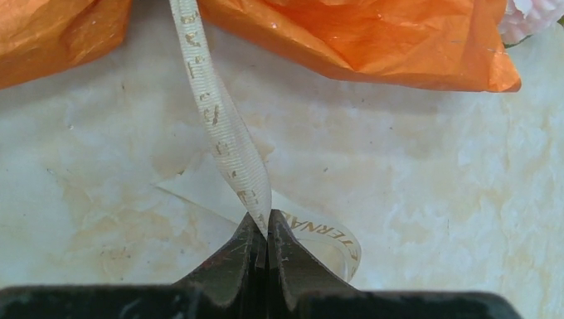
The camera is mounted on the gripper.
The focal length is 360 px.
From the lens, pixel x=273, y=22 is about 14.0 centimetres away.
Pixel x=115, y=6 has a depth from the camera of 13.2 centimetres.
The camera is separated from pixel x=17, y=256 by 14.4 centimetres.
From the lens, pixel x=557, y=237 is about 33.3 centimetres away.
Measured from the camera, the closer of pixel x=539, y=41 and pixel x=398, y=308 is pixel x=398, y=308.
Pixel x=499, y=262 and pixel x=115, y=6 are 32.5 centimetres apart.
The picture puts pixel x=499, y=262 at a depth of 29.6 centimetres.
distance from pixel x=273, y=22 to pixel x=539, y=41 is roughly 26.1 centimetres
